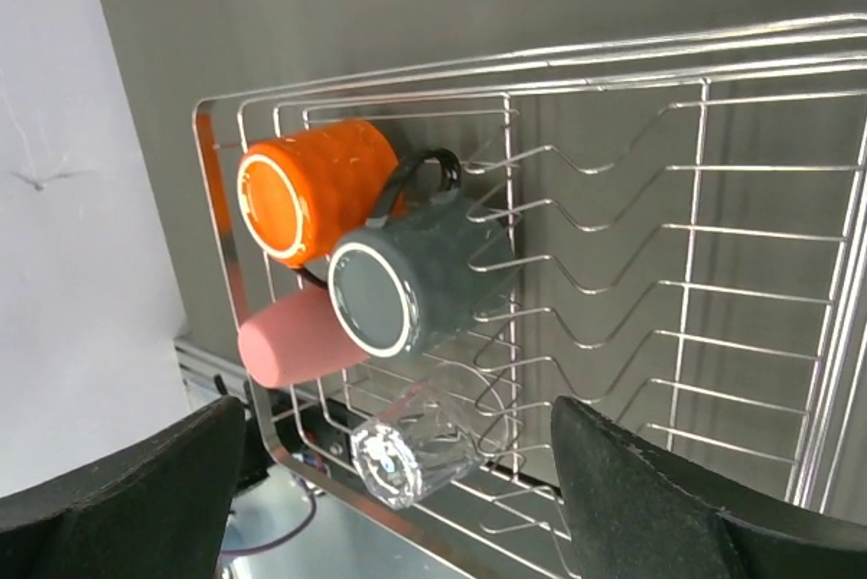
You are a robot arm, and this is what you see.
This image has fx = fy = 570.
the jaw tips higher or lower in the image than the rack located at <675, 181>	lower
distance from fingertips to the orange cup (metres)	0.24
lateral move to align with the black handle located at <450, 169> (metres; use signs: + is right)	0.03
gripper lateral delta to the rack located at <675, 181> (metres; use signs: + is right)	0.15
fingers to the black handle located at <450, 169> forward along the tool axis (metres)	0.22
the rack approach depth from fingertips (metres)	0.18
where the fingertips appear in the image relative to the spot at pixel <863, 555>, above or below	above
